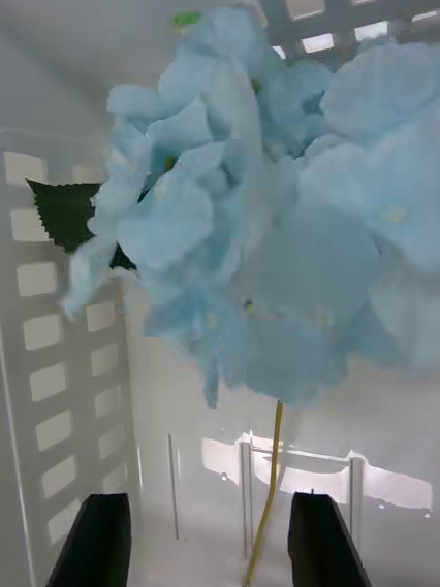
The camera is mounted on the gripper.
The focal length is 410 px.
1. Tell me the depth offset from the stem at (271, 491) to the point at (154, 576). Round it. Answer in a sentence.
Measured from the camera, the point at (154, 576) sits behind the stem at (271, 491) by 0.04 meters.
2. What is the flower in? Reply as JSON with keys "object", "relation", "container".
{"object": "light blue flower", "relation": "in", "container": "white plastic basket"}
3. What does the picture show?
A gripper's two dark fingers are on either side of the stem of a light blue, artificial-looking flower in a white plastic basket.
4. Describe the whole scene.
Light blue flowers with a thin yellowish-brown stem and a dark green leaf are inside a white plastic basket with rectangular holes in its sides. Two dark gripper fingers reach in from the bottom edge, on either side of the stem. Light comes through the holes in the basket.
